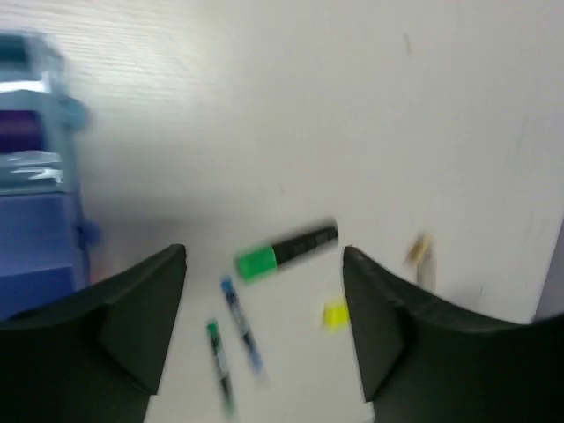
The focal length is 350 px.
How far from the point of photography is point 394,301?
86mm

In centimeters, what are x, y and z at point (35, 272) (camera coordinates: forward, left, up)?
(24.5, 17.2, -4.2)

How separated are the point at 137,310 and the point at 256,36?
0.240 m

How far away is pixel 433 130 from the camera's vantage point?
1.231ft

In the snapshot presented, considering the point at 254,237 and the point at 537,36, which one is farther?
the point at 537,36

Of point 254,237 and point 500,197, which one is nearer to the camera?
point 254,237

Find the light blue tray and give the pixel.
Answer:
(44, 107)

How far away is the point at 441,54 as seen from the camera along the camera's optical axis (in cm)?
35.2

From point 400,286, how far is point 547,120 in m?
0.508

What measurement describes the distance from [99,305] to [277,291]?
27.1 centimetres

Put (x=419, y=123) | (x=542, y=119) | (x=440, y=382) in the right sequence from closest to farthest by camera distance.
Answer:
(x=440, y=382) < (x=419, y=123) < (x=542, y=119)

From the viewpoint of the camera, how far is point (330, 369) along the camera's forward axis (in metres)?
0.409

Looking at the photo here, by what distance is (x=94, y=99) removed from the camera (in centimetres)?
23.6

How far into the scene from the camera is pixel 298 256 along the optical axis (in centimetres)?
32.7

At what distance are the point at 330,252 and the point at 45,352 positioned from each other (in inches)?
12.41

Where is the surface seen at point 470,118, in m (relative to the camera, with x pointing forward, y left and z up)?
(0.394, -0.224, 0.111)

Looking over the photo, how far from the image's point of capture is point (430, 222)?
1.355ft

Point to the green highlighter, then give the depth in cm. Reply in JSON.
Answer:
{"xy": [286, 249], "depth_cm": 31.7}

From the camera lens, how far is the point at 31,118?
21.7 centimetres
